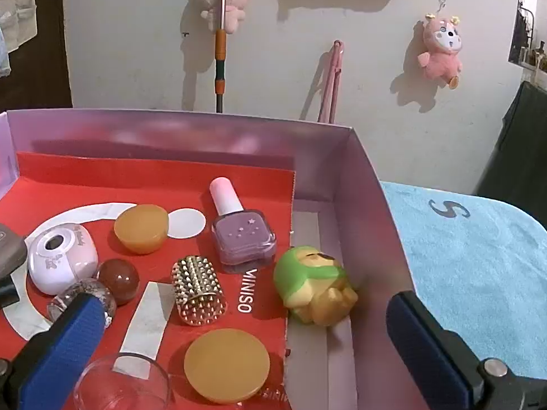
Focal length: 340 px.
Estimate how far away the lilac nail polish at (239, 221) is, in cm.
21.4
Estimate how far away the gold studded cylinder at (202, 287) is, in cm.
17.4
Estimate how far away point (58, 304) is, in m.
0.149
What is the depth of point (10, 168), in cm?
27.6
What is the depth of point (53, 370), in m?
0.070
